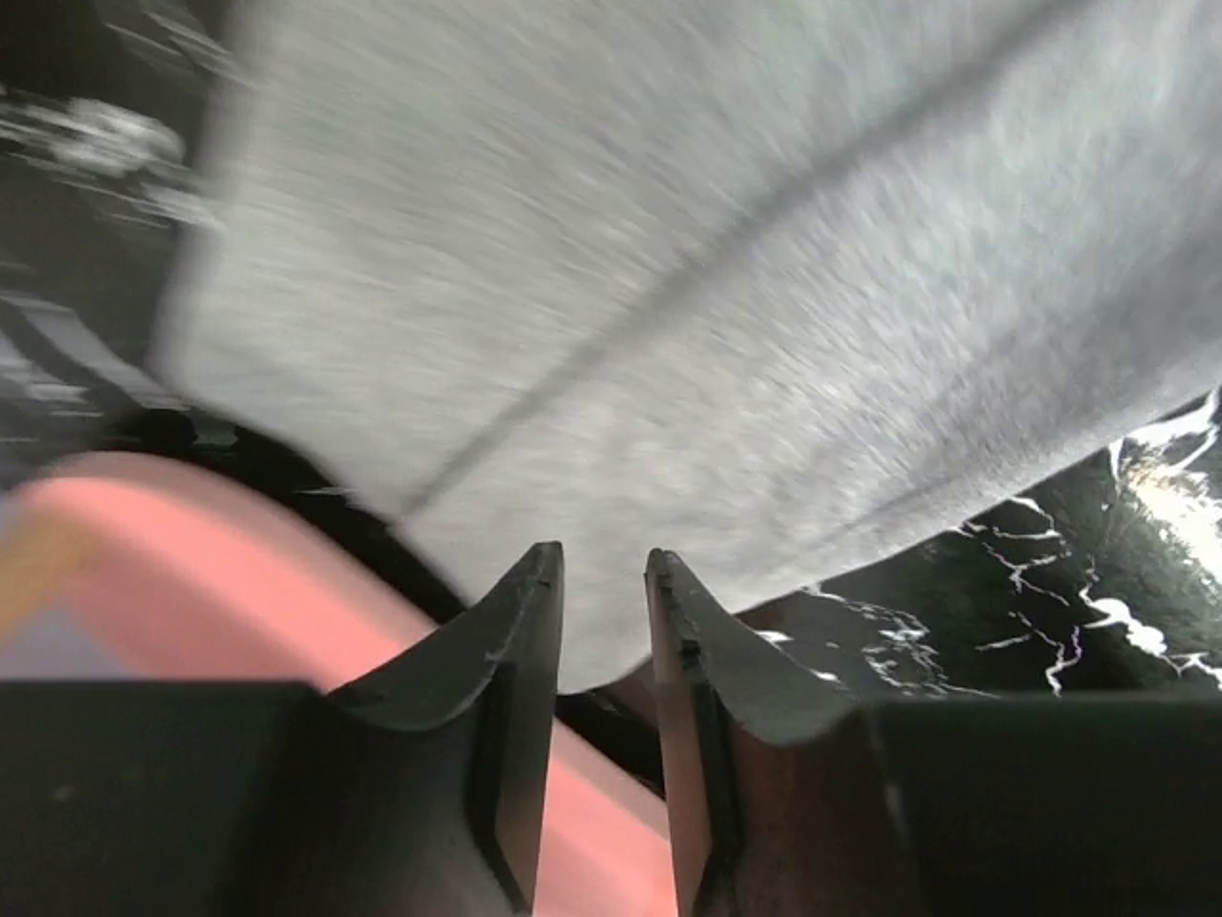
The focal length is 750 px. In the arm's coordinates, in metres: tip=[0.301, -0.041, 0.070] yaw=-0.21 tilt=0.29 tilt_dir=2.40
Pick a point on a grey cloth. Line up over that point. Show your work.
Grey cloth: at (757, 287)
Spot straight below the gripper: (670, 376)
Gap right in the picture ≈ 0.019 m
Gap up in the picture ≈ 0.030 m
Picture right, in the arm's axes = (cos(yaw), sin(yaw)) = (cos(-0.21), sin(-0.21)) = (0.978, -0.208)
Picture up, in the arm's axes = (-sin(yaw), cos(yaw)) = (0.208, 0.978)
Move = gap right * picture right + gap up * picture up = 0.019 * (0.978, -0.208) + 0.030 * (0.208, 0.978) = (0.025, 0.025) m
Goal = tip + move = (0.301, -0.041) + (0.025, 0.025) = (0.326, -0.016) m
Length of the move = sqrt(0.025^2 + 0.025^2) = 0.035 m
Lined up already (within 0.02 m)? 0.035 >= 0.02, so no
